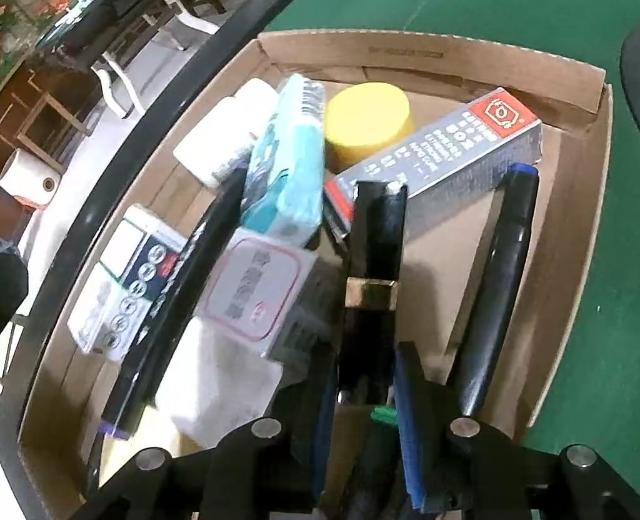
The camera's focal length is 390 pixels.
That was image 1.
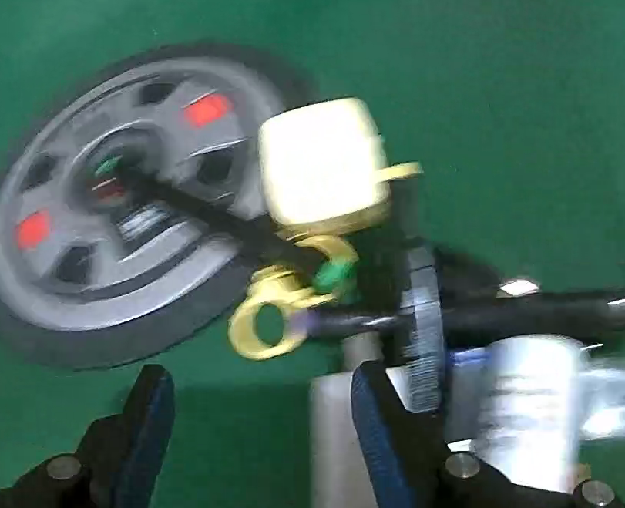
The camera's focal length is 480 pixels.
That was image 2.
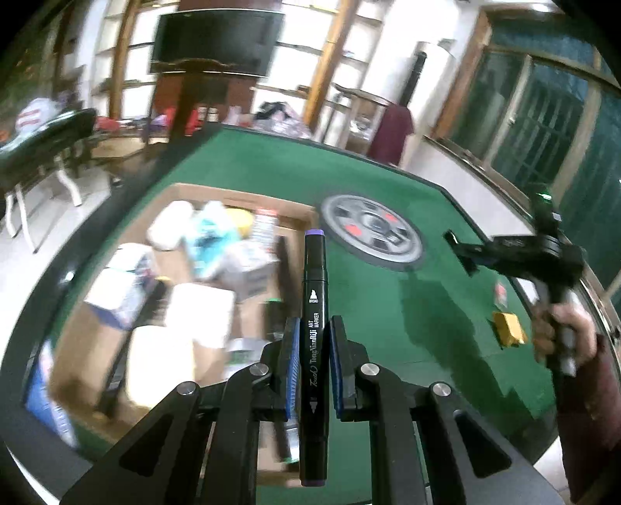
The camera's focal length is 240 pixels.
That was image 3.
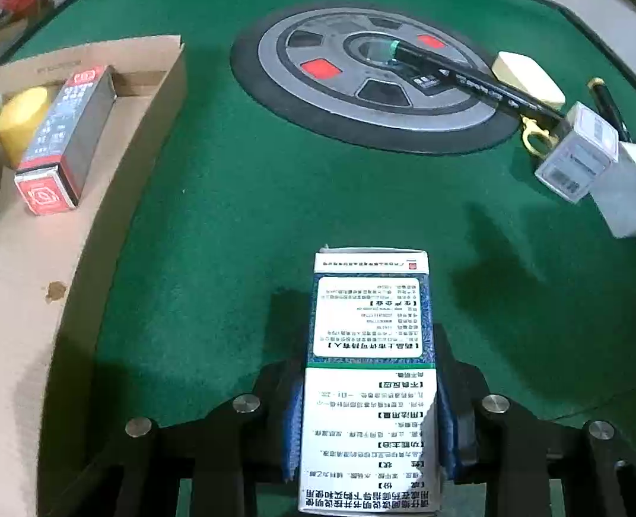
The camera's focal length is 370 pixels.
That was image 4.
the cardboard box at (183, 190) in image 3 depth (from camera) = 0.28 m
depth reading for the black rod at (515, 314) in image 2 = 0.13 m
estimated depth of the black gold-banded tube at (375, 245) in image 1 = 0.12 m
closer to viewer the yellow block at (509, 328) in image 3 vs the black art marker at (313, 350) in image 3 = the black art marker
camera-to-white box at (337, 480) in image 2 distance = 0.14 m
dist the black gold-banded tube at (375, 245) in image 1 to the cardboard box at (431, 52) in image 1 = 0.11 m
